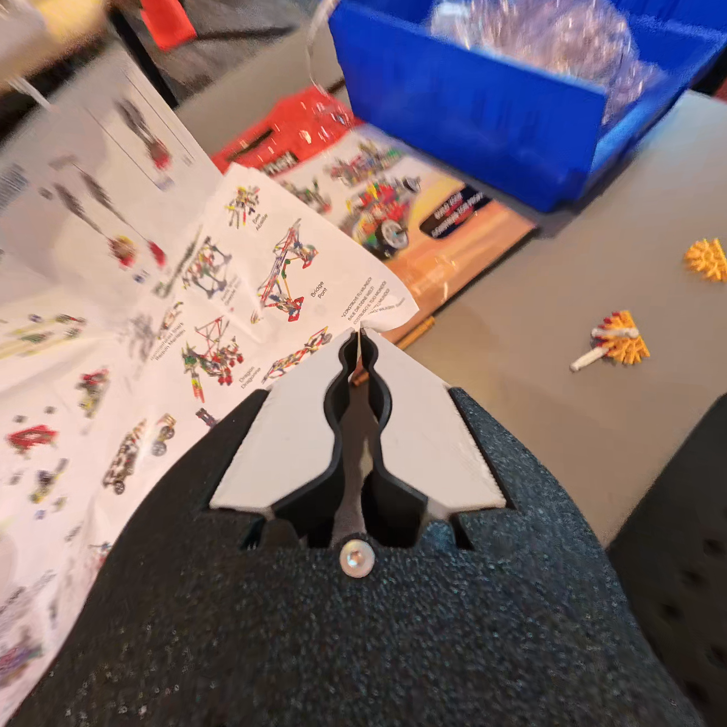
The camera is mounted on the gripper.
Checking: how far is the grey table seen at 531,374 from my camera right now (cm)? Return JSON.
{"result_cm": 23.3}
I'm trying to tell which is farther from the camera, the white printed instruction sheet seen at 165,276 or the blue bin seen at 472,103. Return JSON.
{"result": "white printed instruction sheet"}
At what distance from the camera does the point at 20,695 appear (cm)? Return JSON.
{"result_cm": 19.4}
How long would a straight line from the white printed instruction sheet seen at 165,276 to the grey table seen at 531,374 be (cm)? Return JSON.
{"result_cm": 34.0}
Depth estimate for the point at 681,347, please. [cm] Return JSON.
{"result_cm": 22.4}
